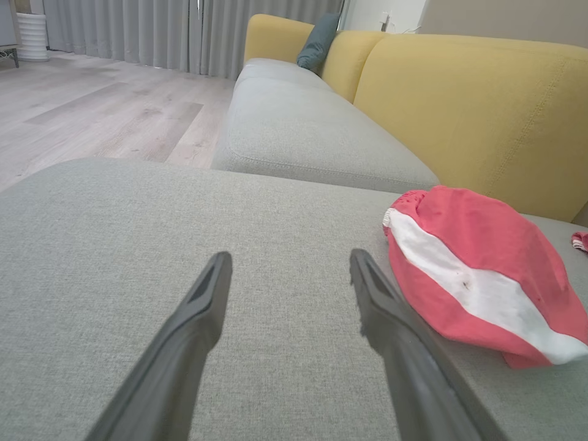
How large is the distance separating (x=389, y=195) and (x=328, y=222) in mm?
185

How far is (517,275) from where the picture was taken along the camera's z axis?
22.4 cm

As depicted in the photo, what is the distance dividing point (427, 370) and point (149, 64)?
13.510 ft

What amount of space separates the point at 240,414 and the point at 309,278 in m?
0.128

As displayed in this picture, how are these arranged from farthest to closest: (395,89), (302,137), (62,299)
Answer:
(395,89) > (302,137) > (62,299)

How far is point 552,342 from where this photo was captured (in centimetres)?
21.7

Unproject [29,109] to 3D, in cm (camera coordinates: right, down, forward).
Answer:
(-143.9, -60.7, 157.0)

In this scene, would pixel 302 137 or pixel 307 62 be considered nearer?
pixel 302 137

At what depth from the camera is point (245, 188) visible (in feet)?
1.370

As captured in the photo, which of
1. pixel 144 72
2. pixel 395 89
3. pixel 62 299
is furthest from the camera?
pixel 144 72

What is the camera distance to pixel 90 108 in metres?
1.762

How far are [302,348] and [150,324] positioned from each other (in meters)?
0.112

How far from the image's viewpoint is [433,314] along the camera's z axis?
235mm

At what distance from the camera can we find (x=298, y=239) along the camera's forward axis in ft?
1.061

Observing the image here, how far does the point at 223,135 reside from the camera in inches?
30.57

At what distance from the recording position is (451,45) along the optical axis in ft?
2.993

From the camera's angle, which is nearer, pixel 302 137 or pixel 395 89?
pixel 302 137

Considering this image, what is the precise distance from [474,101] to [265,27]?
2.325m

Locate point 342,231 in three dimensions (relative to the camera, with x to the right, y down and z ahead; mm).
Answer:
(57, 13, 354)

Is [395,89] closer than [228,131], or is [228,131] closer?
[228,131]

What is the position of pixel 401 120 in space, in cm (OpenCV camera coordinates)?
(38.4, -35.8, 108.7)

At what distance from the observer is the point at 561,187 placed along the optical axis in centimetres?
68.3

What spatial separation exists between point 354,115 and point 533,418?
104.8cm
